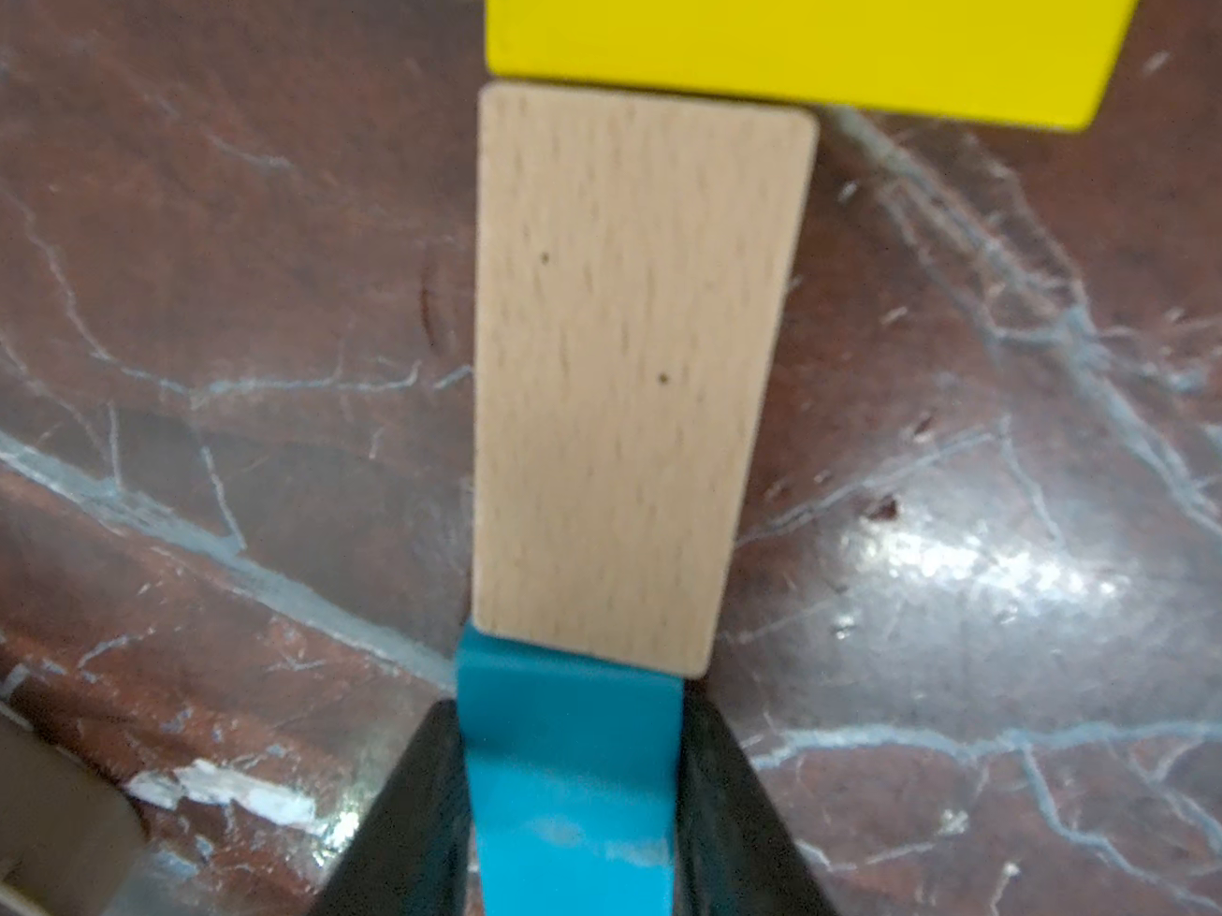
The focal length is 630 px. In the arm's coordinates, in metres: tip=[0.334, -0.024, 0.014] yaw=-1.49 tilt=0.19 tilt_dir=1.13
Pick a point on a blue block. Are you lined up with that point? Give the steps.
Blue block: at (569, 723)
Going straight down, the gripper lands at: (575, 732)
Error right in the image ~ 0.001 m
Error up in the image ~ 0.013 m
Image right, in the arm's axes = (cos(yaw), sin(yaw)) = (cos(-1.49), sin(-1.49)) = (0.081, -0.997)
Image up, in the arm's axes = (-sin(yaw), cos(yaw)) = (0.997, 0.081)
Move = error right * image right + error up * image up = 0.001 * (0.081, -0.997) + 0.013 * (0.997, 0.081) = (0.013, 0.000) m
Target = tip + move = (0.334, -0.024) + (0.013, 0.000) = (0.347, -0.024) m
Distance to move = sqrt(0.013**2 + 0.000**2) = 0.013 m
Lined up (within 0.02 m)? 0.013 < 0.02, so yes
